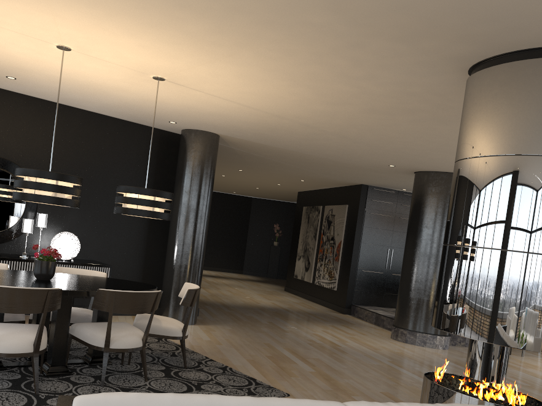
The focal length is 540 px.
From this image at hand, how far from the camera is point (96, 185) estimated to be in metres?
7.36

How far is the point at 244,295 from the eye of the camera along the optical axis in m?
12.4

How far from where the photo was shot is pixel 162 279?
803cm

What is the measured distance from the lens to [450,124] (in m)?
5.60

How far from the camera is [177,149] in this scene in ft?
26.8

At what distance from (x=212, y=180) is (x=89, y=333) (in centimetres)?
379

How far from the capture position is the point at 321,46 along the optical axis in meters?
3.91

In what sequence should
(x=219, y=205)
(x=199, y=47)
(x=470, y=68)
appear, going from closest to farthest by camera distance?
(x=470, y=68)
(x=199, y=47)
(x=219, y=205)

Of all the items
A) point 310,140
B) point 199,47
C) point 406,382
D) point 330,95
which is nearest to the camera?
point 199,47

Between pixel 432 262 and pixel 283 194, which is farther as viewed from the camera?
pixel 283 194

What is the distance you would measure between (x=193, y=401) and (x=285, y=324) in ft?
23.5

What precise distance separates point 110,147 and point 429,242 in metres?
4.96

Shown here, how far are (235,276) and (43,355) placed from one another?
1347cm

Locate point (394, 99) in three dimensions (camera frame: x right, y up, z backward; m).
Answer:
(1.10, 0.91, -4.96)

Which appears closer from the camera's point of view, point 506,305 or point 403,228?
point 506,305

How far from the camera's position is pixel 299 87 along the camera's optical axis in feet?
16.3

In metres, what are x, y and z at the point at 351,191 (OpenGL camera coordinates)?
(1.72, 0.24, -11.80)

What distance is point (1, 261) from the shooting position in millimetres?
6028

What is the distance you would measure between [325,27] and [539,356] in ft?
25.1

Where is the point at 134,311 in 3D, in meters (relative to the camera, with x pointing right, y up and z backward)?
(-1.11, -0.89, -4.35)

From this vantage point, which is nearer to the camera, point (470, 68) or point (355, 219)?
point (470, 68)

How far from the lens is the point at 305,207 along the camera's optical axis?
1414 cm

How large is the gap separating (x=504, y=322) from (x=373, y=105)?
8.50 feet
